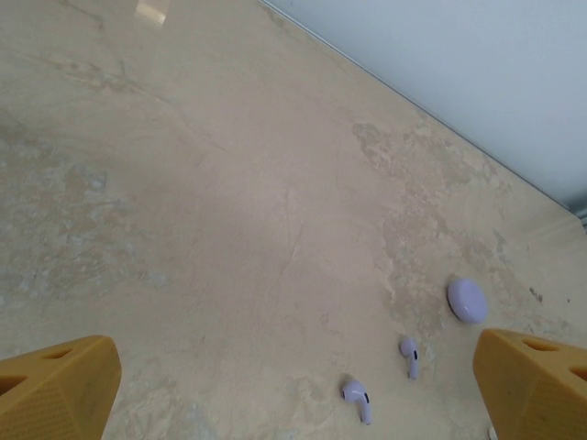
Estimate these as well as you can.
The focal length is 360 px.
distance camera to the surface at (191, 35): 14.3 inches
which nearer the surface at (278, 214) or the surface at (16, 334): the surface at (16, 334)
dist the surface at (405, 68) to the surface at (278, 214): 18.6 inches
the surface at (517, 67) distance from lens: 24.3 inches
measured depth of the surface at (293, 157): 14.2 inches
